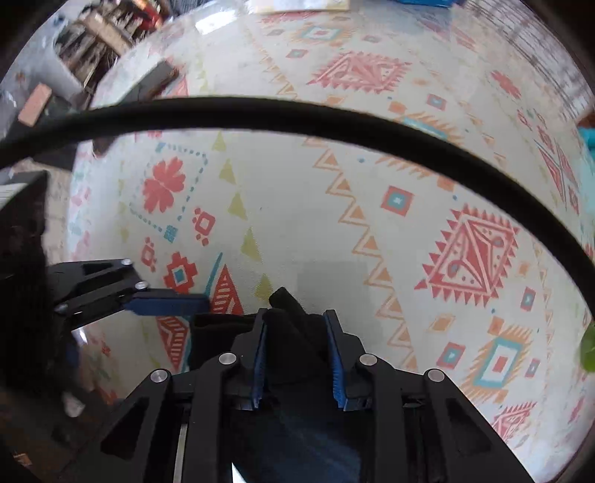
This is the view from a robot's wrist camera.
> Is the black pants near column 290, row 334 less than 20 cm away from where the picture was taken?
Yes.
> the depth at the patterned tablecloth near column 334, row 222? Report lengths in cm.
14.5
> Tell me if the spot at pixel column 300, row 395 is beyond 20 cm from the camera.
No.
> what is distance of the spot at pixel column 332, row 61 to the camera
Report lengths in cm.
16.1
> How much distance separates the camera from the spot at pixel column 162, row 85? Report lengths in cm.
19.5
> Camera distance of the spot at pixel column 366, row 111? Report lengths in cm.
14.9
